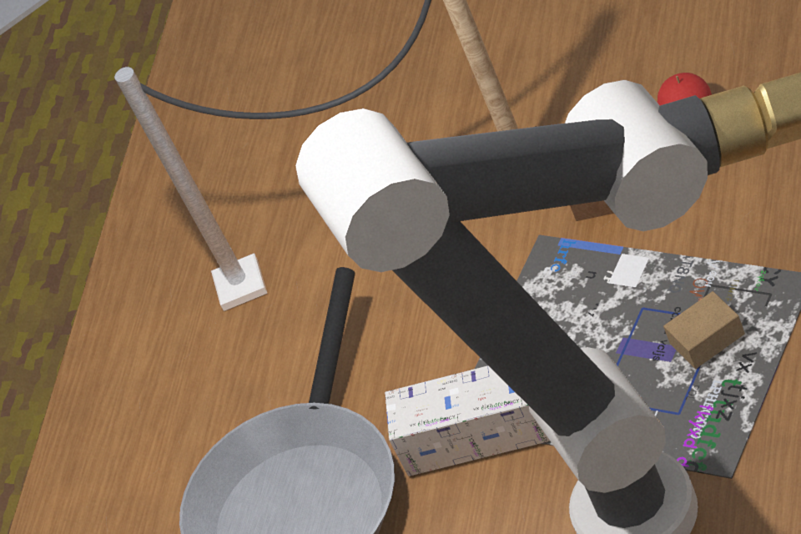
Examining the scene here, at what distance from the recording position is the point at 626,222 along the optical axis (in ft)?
8.022

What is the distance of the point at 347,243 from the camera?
7.378 feet

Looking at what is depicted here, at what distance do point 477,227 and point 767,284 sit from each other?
362 mm

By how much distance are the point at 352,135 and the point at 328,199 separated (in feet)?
0.195

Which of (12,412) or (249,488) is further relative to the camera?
(12,412)

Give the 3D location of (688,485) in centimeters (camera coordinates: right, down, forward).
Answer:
(28.9, 21.9, 270.0)

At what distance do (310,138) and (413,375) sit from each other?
692 mm

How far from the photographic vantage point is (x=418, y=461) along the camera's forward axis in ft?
9.310

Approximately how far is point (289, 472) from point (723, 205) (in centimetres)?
56.1

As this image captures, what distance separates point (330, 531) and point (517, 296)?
0.517 m

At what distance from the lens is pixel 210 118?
10.858 feet

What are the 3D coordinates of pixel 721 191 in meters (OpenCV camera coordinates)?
(0.355, -0.084, 2.979)

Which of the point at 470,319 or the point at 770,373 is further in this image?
the point at 770,373

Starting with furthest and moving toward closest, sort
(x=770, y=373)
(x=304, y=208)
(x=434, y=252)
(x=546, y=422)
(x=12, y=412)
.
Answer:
(x=12, y=412)
(x=304, y=208)
(x=770, y=373)
(x=546, y=422)
(x=434, y=252)

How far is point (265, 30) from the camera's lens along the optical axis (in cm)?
338.2

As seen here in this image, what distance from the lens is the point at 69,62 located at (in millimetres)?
4556

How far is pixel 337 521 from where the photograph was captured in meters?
2.844

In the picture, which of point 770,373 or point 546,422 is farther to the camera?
point 770,373

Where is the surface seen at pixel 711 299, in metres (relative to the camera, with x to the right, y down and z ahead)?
(0.328, 0.035, 2.839)

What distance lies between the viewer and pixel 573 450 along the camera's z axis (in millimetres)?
2564

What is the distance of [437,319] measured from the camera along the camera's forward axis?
2.987 m

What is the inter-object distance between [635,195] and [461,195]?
198 mm

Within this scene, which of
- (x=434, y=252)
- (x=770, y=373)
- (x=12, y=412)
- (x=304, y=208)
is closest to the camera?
(x=434, y=252)
